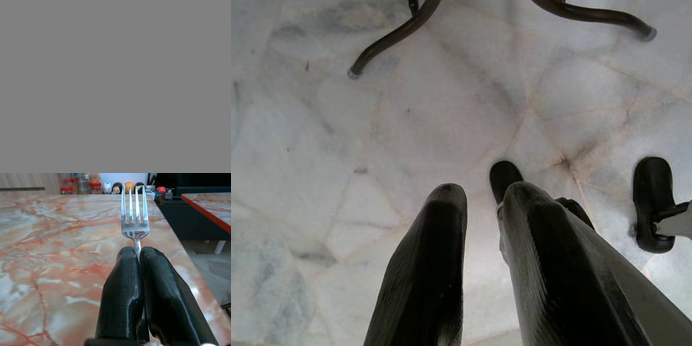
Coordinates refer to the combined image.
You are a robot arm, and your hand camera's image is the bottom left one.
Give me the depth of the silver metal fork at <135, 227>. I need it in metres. 0.125 metres
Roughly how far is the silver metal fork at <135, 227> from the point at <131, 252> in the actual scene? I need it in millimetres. 47 millimetres
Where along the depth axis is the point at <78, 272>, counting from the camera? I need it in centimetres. 24.7 centimetres
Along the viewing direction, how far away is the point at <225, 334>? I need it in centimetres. 15.3 centimetres
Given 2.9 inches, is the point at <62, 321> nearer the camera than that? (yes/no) No
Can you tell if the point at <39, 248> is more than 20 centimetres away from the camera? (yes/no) Yes
